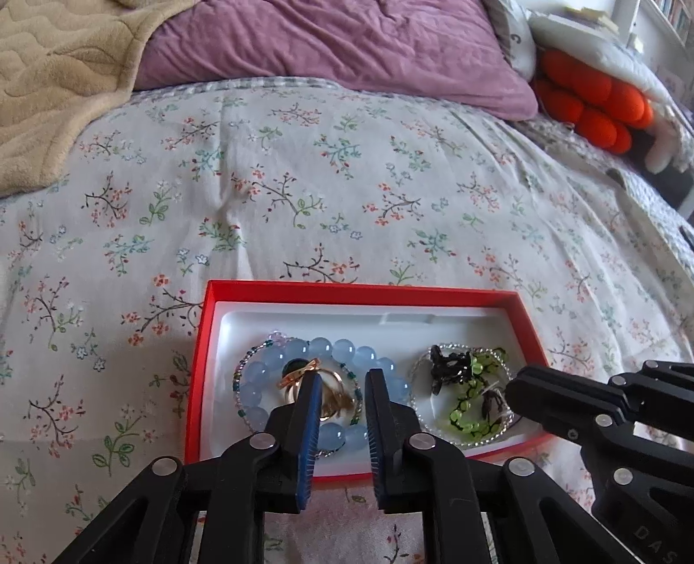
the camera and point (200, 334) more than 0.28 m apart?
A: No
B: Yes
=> A
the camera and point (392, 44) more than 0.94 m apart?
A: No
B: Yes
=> A
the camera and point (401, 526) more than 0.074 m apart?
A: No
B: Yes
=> B
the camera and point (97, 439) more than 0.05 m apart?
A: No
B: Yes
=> B
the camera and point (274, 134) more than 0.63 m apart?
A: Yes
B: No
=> B
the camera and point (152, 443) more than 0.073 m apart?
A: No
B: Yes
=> B
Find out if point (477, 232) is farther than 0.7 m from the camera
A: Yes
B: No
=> B
